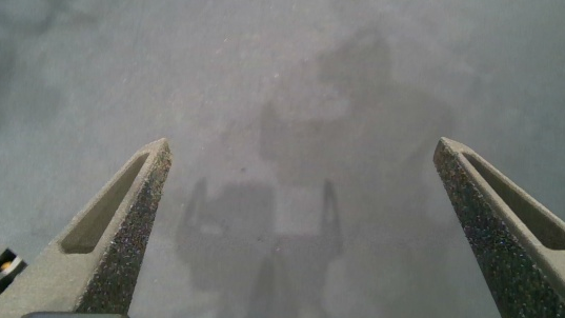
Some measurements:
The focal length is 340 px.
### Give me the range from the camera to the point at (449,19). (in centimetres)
30.3 cm

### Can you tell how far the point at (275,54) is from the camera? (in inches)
11.3 in

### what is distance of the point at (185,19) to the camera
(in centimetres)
28.4 cm

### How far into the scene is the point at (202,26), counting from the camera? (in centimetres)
28.5 cm

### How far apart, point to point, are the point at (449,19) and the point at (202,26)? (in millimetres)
214 mm

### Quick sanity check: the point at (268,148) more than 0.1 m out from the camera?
yes

